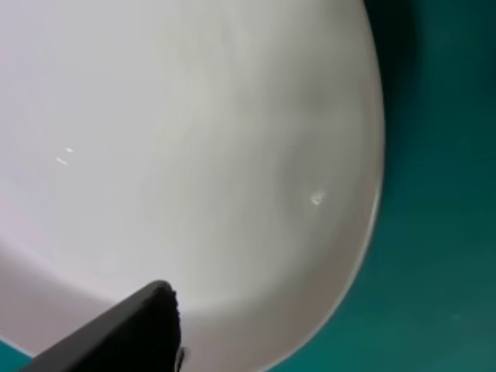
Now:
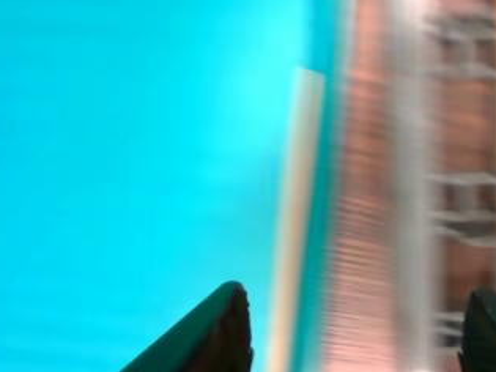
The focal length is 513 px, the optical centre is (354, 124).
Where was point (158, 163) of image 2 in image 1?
out of view
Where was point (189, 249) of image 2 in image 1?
out of view
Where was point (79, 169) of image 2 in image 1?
out of view
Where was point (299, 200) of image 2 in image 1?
out of view
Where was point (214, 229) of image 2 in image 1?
out of view
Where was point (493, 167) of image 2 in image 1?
out of view
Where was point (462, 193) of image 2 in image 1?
out of view
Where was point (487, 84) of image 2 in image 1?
out of view
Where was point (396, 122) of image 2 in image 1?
out of view
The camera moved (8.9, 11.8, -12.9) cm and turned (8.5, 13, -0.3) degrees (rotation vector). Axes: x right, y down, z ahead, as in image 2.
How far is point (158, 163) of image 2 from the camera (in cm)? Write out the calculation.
In image 1: out of view, so can't triangulate
Depth by eye ≈ 27.5 cm
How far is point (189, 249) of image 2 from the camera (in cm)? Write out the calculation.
In image 1: out of view, so can't triangulate
Depth by eye ≈ 27.8 cm
